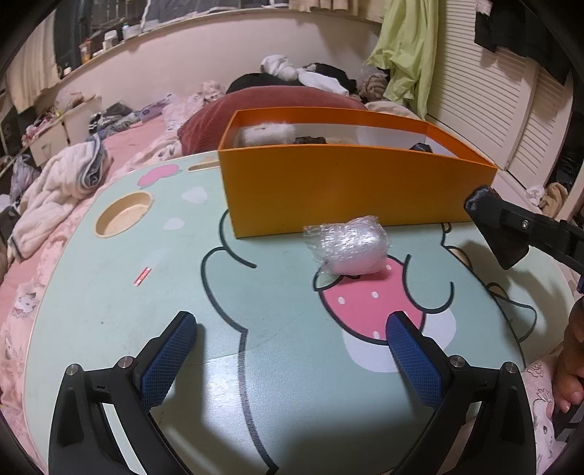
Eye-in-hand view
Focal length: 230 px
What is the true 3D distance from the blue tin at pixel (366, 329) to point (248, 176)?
I don't see the blue tin anywhere in the frame.
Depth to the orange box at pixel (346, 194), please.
5.6 in
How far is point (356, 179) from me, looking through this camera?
5.3 in
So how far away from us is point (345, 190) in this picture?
5.5 in
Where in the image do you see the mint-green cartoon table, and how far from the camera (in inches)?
(109, 311), 4.5 in
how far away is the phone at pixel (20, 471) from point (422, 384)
This photo doesn't show any phone.
